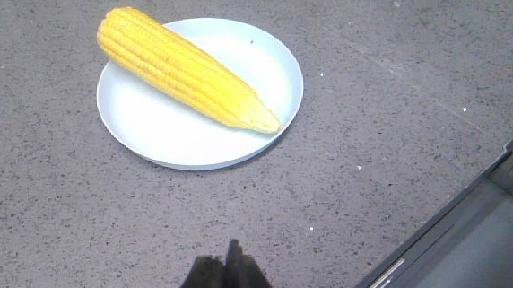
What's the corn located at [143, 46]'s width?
46 millimeters
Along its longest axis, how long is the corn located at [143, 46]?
178 millimeters
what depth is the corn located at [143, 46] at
369 millimeters
